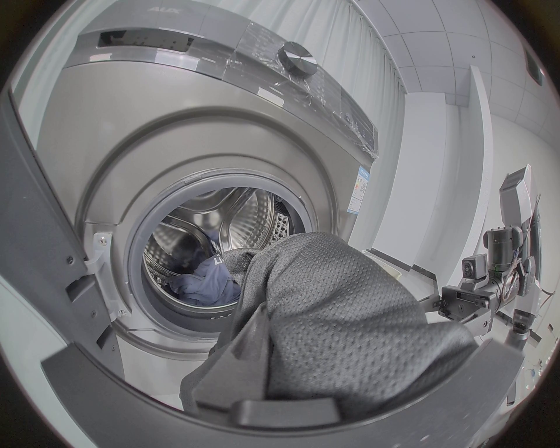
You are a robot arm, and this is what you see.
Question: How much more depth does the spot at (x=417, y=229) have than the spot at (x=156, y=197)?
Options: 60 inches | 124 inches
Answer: 60 inches

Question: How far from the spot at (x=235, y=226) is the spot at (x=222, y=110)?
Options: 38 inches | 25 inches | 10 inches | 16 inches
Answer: 16 inches

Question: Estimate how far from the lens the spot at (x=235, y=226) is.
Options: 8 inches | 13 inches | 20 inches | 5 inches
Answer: 20 inches

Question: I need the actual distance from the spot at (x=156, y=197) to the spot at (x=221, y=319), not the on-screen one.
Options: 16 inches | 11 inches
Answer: 11 inches

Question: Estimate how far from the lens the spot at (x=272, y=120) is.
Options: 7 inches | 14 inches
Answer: 7 inches

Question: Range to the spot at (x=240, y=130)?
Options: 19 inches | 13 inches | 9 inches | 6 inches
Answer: 6 inches

